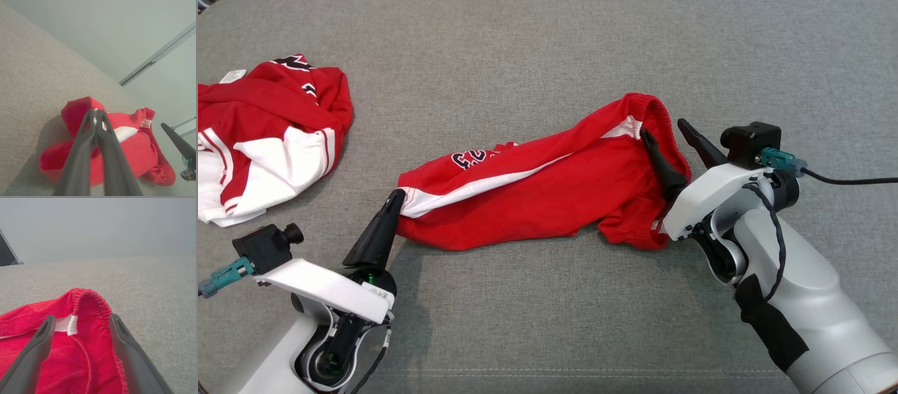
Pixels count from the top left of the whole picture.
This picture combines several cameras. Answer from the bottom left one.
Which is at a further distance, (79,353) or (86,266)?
(86,266)

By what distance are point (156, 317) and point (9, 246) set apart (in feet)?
2.65

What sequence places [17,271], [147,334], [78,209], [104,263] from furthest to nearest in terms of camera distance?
[78,209], [17,271], [104,263], [147,334]

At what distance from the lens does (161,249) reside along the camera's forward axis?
53.1cm

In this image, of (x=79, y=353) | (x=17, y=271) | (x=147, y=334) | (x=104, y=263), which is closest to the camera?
(x=79, y=353)

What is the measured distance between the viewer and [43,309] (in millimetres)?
133

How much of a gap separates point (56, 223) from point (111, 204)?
0.23 meters

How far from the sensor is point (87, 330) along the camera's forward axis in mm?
142

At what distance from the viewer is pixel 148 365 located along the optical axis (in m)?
0.07

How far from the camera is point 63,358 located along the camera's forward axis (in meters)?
0.12

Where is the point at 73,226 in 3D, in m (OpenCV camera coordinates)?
(-0.100, -0.286, 0.541)

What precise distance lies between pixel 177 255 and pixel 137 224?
190mm

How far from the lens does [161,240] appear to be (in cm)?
51.1

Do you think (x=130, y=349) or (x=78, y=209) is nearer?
(x=130, y=349)

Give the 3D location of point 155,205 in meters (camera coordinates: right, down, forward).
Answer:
(0.180, -0.288, 0.442)

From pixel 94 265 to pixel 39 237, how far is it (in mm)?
455

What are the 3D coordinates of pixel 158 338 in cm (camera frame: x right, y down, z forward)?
(6.7, 4.8, 15.8)

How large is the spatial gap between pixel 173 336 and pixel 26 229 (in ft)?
2.29

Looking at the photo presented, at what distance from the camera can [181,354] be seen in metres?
0.14

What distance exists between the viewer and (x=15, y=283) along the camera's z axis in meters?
0.31

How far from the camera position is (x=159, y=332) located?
0.16 metres

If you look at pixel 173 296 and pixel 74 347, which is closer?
pixel 74 347

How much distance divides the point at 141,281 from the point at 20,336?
200 millimetres
